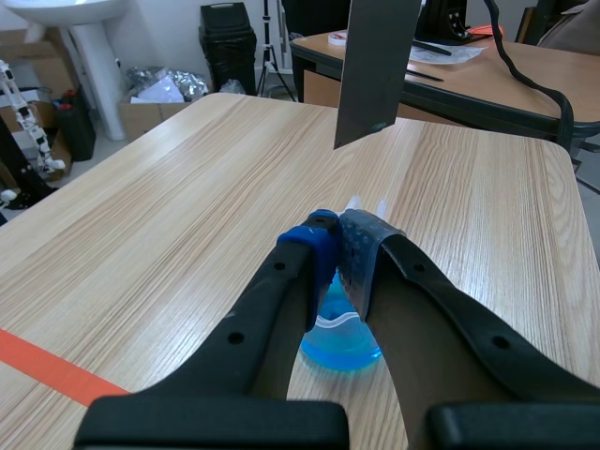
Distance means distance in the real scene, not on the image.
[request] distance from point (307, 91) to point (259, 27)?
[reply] 1.52m.
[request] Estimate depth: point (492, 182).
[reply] 0.46m.
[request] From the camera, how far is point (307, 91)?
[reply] 1.00m.
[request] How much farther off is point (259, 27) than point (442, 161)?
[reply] 1.72m.
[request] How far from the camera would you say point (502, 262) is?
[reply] 0.35m.
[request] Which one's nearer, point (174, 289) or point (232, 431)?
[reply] Point (232, 431).
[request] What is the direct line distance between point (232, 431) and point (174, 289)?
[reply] 0.31m.
